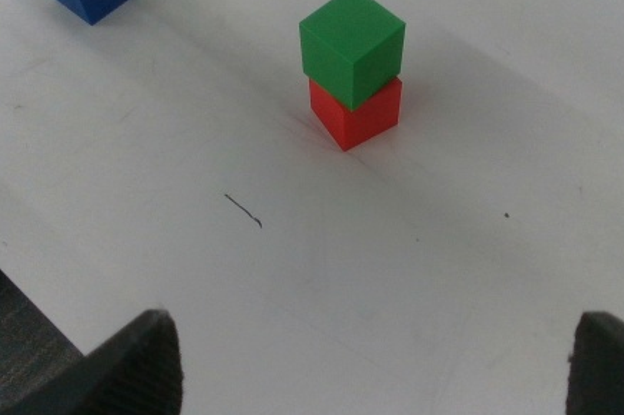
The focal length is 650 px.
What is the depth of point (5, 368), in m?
1.170
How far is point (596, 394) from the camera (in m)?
0.107
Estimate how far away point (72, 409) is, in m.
0.080
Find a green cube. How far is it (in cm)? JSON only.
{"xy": [352, 33], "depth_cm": 40.8}
